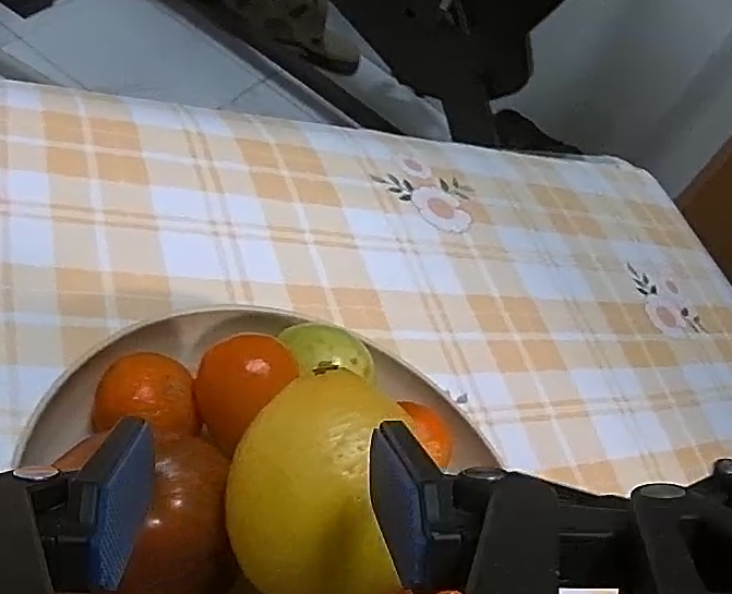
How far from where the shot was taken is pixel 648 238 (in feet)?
1.866

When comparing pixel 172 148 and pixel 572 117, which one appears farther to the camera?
pixel 572 117

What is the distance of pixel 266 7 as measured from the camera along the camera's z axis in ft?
4.565

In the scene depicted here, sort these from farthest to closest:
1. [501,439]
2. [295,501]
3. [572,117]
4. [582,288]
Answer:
[572,117] → [582,288] → [501,439] → [295,501]

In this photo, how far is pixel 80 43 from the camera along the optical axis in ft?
3.933

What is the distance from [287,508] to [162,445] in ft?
0.161

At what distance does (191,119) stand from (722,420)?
36.1 centimetres

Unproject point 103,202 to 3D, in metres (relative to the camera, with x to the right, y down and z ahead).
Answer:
(-0.116, -0.042, 0.346)

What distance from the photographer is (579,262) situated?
0.499 metres

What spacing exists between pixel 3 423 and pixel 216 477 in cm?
9.1

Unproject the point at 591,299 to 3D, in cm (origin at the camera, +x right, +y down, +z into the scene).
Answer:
(13.6, 0.2, 47.9)

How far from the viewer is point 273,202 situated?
1.314ft

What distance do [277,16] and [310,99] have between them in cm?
16.6

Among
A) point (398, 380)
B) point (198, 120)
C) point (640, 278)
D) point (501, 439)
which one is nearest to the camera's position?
point (398, 380)

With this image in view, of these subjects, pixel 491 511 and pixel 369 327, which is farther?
pixel 369 327

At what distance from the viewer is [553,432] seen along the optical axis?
0.389 metres

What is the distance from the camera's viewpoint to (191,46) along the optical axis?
1.326 m

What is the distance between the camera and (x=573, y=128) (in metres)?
1.472

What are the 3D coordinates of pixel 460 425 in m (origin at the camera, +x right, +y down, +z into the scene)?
(0.039, 0.052, 0.326)

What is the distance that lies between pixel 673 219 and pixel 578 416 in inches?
11.02

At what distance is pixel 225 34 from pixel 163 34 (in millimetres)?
123

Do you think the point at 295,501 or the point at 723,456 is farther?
the point at 723,456

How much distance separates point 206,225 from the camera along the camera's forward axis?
14.48 inches
